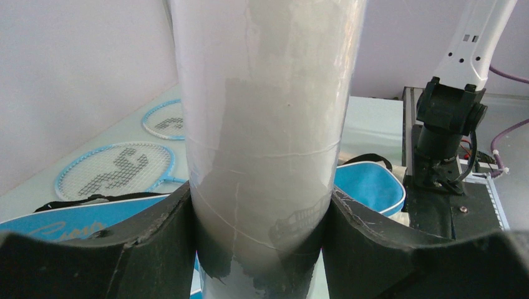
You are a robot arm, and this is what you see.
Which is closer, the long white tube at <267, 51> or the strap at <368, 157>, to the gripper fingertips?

The long white tube

